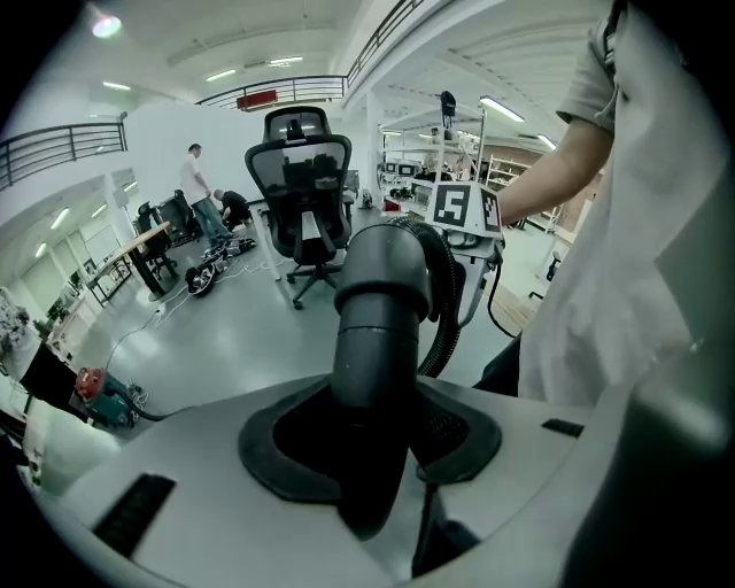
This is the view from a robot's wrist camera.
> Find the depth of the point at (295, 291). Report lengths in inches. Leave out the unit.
58.7
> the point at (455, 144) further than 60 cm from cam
yep
